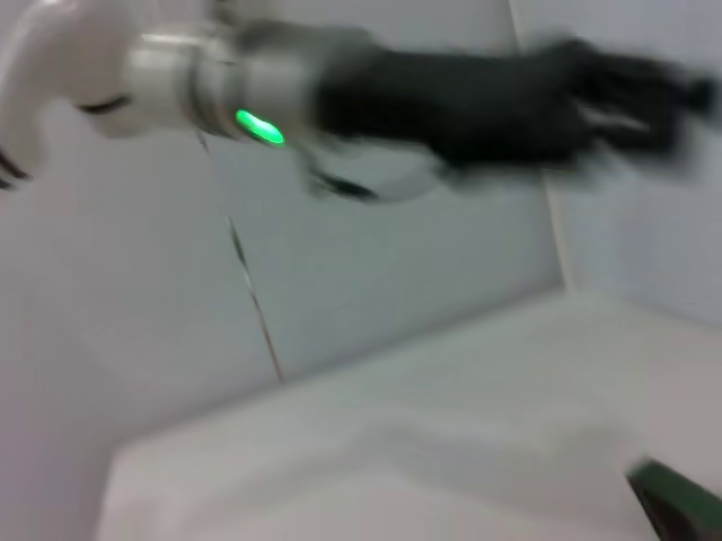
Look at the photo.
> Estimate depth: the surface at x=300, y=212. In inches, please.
Depth: 34.7 inches.
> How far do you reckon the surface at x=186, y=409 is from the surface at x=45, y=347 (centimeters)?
approx 18.3 centimeters
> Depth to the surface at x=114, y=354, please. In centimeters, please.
Approximately 84.6 centimeters.
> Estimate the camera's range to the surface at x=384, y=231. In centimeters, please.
Close to 91.2 centimeters.
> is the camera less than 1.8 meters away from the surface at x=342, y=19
Yes.
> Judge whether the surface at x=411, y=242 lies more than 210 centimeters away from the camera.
No.
